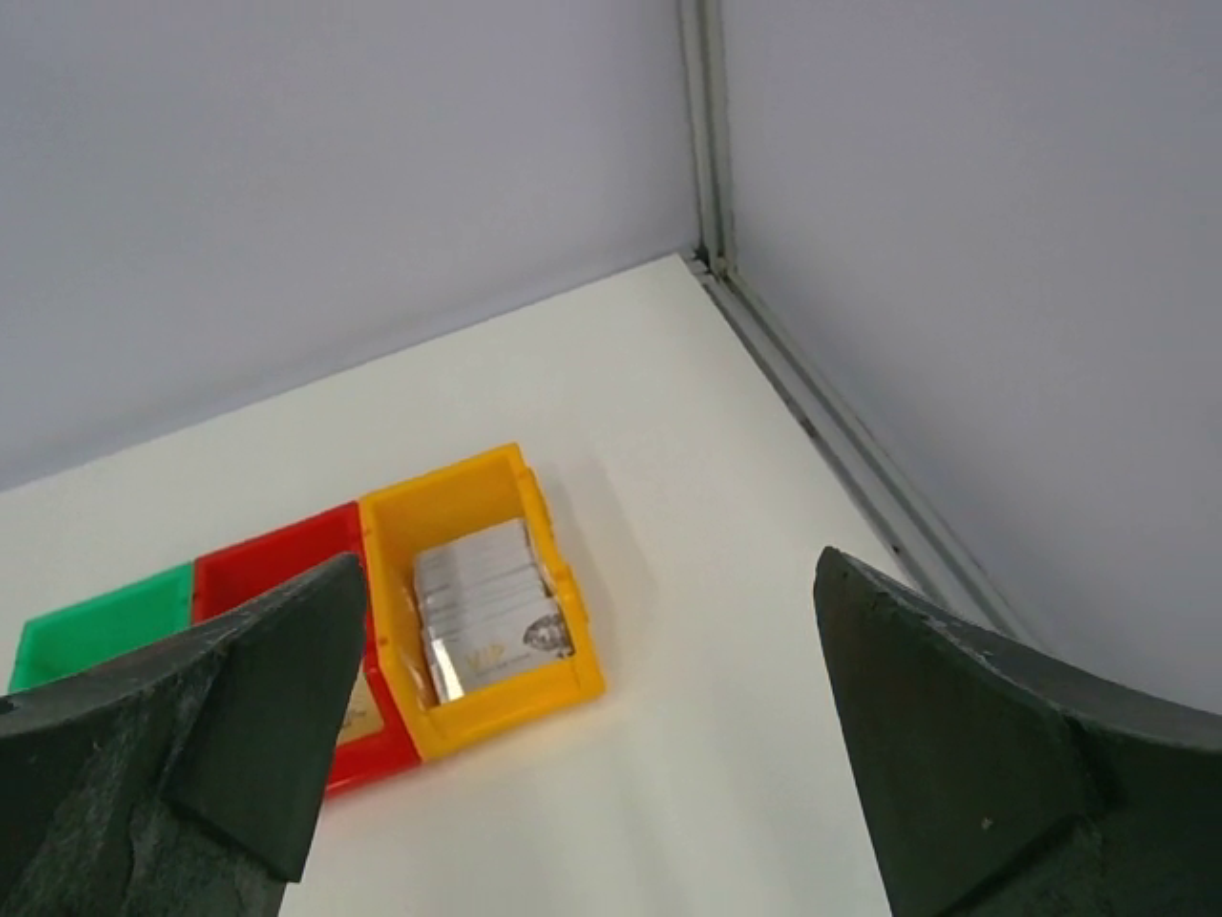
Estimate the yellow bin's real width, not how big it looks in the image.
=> around 4.8in
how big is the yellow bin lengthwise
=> around 7.2in
